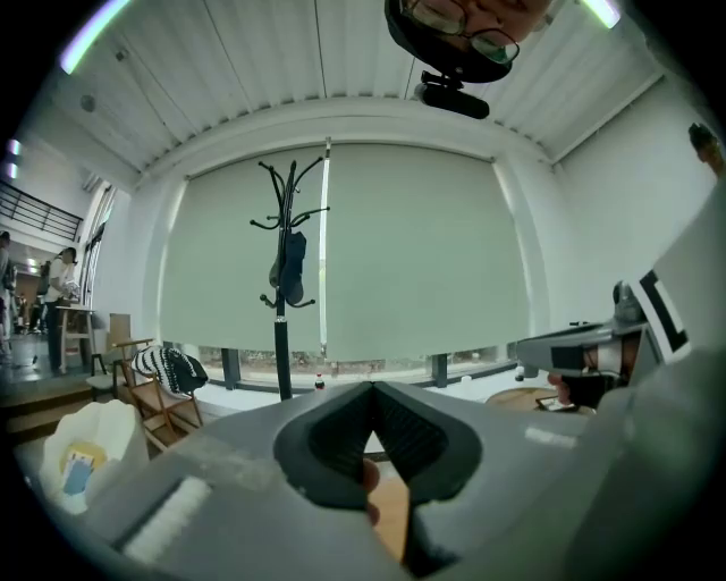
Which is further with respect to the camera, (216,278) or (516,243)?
(516,243)

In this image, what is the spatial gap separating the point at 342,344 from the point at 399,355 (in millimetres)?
387

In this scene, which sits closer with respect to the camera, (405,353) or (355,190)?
(405,353)

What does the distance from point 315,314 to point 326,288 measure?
0.608 feet

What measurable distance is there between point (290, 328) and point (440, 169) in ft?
5.88

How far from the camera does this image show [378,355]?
1.08 m

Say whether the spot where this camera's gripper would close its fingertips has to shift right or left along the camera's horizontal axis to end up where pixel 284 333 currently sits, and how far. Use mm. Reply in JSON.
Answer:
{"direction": "left", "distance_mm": 317}

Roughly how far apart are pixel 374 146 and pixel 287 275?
58.44 inches

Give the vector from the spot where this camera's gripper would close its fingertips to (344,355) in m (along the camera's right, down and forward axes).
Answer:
(-0.152, 0.347, 0.965)

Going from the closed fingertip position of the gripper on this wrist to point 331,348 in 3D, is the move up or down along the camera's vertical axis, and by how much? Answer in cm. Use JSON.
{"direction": "down", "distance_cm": 30.3}

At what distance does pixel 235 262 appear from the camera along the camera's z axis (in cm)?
111.6

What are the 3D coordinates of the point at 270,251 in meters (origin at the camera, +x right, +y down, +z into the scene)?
(-0.697, -0.314, 1.132)

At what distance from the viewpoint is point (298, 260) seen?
60.0 cm

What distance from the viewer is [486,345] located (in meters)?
1.11

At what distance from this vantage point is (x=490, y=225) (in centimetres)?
121.8

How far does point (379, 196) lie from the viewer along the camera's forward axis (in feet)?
3.95

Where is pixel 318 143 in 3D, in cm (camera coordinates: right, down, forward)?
(-43.8, -137.4, 122.9)

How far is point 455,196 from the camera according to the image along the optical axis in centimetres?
123.2

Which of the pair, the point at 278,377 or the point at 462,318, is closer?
the point at 278,377

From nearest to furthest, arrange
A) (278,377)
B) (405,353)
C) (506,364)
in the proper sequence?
(278,377) → (405,353) → (506,364)

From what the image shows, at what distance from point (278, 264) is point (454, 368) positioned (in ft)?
4.69

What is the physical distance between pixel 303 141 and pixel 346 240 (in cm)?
110.2

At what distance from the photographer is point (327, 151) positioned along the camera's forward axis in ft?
4.09

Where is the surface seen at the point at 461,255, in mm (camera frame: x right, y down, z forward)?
(710, -290, 1175)

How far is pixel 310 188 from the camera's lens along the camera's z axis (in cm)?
119.7

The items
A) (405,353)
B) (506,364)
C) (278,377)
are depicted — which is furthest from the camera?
(506,364)

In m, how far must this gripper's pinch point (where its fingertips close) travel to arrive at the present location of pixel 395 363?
1.24
